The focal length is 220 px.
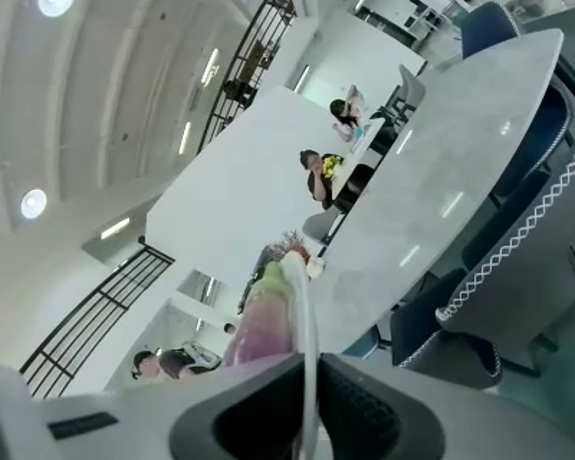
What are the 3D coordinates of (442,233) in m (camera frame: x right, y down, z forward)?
(0.289, 0.001, 0.348)

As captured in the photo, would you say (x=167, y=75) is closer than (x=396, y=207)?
No

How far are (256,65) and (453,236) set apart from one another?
563.5 cm

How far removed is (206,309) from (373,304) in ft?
15.007

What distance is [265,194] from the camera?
3.800 metres

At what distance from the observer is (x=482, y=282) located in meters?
0.152

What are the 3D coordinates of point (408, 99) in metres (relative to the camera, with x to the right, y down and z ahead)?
(0.892, -1.027, 1.401)

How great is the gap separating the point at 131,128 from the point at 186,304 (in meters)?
5.340

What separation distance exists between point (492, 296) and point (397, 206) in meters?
0.459

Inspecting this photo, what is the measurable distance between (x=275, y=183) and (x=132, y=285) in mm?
3738

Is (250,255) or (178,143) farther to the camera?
(178,143)

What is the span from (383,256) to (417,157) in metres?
0.345

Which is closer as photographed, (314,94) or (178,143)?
(314,94)

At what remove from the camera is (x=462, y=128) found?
0.417m

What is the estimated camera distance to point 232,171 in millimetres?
3765

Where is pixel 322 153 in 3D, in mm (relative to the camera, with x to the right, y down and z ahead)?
(525, -1200, 3281)

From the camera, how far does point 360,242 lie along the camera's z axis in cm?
74.0

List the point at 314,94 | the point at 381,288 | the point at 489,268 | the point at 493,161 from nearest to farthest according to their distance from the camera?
the point at 489,268 → the point at 493,161 → the point at 381,288 → the point at 314,94

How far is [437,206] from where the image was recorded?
0.399 metres

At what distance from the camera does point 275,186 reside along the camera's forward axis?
369.5 cm

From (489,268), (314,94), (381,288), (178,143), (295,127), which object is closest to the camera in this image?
(489,268)

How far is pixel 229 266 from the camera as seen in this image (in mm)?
4615

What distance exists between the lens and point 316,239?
2104 millimetres
